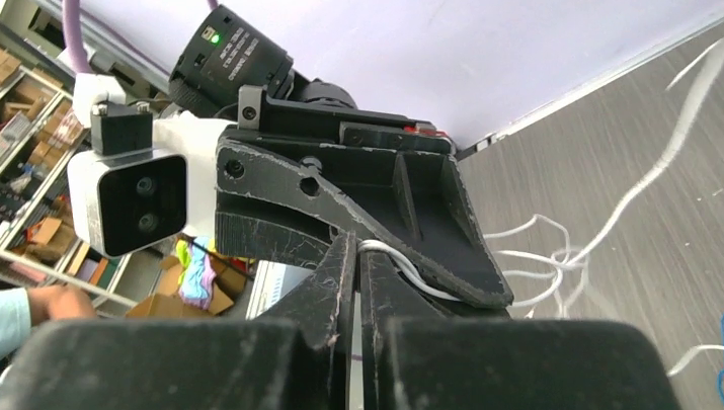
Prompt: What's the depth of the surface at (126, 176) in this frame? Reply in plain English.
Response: Close to 17.7 cm.

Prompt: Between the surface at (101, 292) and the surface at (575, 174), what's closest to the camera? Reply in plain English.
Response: The surface at (575, 174) is nearer.

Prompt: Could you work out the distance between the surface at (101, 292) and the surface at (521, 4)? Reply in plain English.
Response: About 358.1 cm.

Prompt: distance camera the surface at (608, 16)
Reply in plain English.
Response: Roughly 64.8 cm.

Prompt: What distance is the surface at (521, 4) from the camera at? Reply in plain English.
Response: The depth is 64.5 cm.

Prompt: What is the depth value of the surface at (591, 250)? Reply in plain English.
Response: It's about 53.9 cm away.

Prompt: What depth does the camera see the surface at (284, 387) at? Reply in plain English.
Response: The camera is 3.7 cm from the surface at (284, 387).

